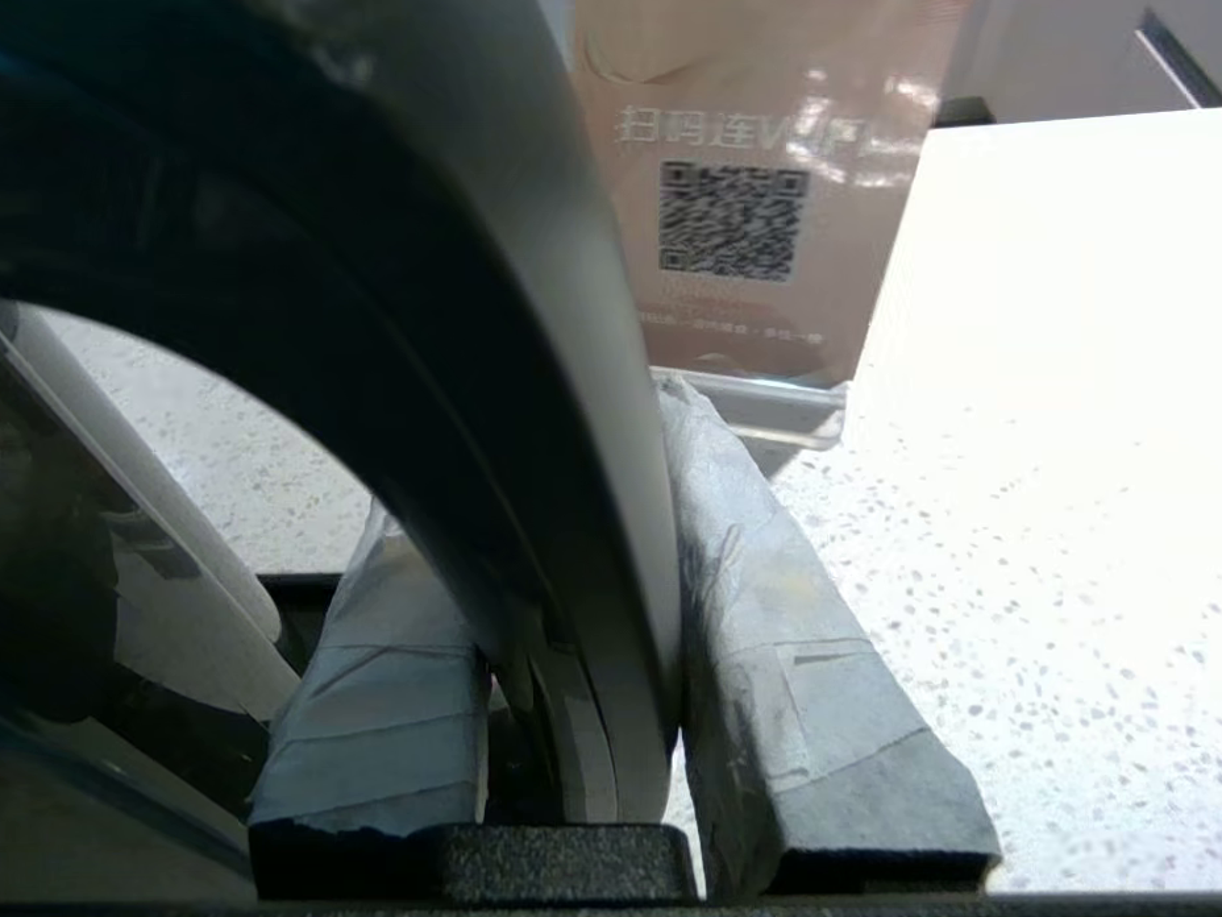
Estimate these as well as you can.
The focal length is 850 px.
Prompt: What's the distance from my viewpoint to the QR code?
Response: I'd estimate 26.7 centimetres.

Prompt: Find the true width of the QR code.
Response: It measures about 4.5 centimetres.

